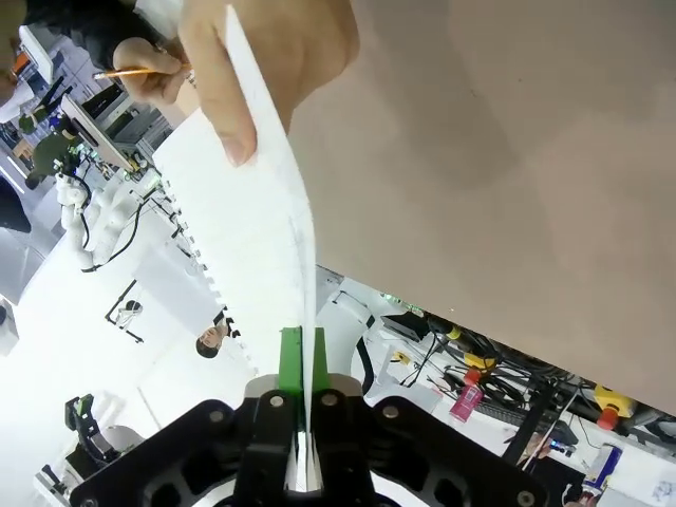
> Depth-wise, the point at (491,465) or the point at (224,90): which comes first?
The point at (491,465).
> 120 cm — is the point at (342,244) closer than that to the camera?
Yes.
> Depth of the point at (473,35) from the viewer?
17.4 cm.
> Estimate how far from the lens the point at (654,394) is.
30.8 cm.
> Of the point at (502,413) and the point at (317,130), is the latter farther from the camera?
No.
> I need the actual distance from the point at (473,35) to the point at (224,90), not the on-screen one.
13.5 cm.
